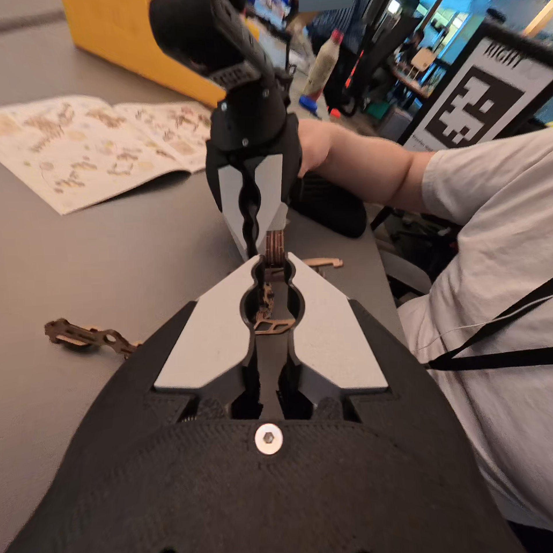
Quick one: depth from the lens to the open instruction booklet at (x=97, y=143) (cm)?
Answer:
Close to 25.0 cm.
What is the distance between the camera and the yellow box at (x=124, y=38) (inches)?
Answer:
The yellow box at (x=124, y=38) sits about 13.8 in away.
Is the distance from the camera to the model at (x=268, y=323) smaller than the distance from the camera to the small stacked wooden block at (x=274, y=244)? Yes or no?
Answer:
No.
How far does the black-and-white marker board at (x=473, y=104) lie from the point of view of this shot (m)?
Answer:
0.577 m from the camera.
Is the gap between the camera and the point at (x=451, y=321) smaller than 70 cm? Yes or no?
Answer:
Yes.
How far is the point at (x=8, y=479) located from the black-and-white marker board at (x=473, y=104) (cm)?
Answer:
Just about 93.6 cm.
